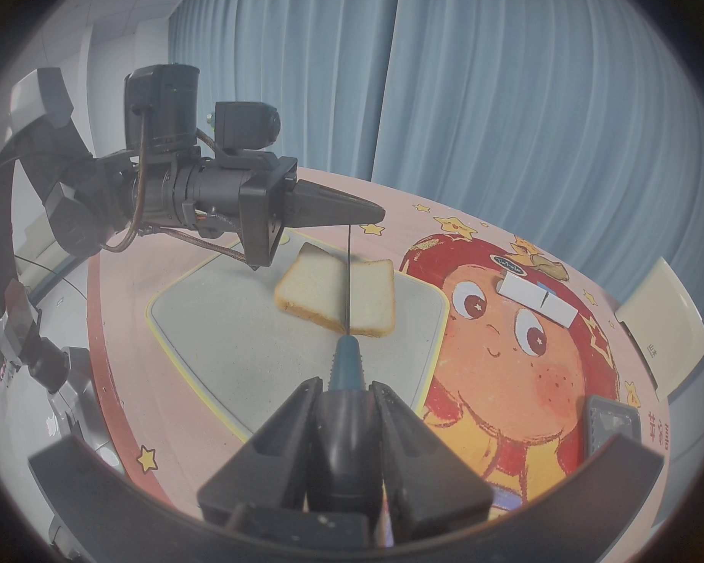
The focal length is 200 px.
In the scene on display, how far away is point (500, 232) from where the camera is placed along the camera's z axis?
349 millimetres

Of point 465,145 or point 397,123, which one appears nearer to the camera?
point 465,145

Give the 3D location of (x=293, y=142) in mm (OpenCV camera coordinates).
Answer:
(-368, -881, 1070)

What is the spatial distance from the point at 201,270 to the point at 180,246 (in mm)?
90

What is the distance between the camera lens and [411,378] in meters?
0.129

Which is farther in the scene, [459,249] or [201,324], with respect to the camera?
[459,249]

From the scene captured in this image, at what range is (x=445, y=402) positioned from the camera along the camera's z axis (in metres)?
0.120

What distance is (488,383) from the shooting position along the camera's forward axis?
13.0 cm

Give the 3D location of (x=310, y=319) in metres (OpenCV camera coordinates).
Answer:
(-0.034, 0.030, 0.155)

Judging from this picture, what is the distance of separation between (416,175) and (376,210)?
82.8cm

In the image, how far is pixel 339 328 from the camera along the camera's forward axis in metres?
0.151

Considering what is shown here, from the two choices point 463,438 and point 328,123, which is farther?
point 328,123

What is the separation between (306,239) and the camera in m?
0.247

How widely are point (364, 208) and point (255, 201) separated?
80 millimetres

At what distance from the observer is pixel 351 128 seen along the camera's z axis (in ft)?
2.719

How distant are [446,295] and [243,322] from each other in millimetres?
197

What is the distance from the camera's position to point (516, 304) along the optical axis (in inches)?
7.72

